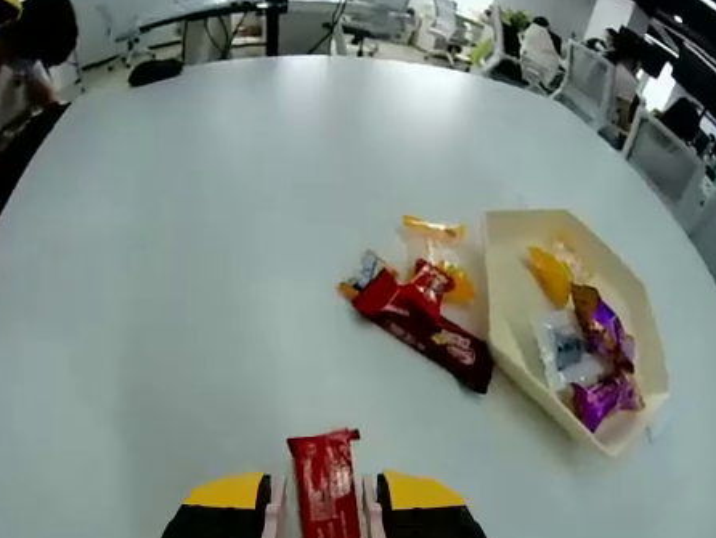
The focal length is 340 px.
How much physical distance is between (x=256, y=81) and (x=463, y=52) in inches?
168.71

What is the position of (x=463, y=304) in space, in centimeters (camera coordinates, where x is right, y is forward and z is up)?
(7.3, 22.7, -2.3)

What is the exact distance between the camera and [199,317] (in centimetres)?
18.9

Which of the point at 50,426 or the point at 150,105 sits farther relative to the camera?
the point at 150,105

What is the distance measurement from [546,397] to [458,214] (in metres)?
0.178

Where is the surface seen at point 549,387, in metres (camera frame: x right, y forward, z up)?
(0.126, 0.185, -0.071)

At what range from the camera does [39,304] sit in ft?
0.549

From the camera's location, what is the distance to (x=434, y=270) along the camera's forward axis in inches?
8.48

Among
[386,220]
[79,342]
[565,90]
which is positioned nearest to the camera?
[79,342]

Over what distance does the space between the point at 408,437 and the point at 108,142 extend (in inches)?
16.92

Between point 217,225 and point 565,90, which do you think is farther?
point 565,90

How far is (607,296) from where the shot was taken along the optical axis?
0.260 metres

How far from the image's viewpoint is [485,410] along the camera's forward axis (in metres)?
0.183

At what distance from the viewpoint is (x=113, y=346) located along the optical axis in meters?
0.164

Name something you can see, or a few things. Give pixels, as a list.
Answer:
- beige container (495, 313)
- seated person (5, 71)

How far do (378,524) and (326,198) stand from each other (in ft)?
0.798

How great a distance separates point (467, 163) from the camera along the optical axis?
0.366m

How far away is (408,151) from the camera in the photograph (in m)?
0.353
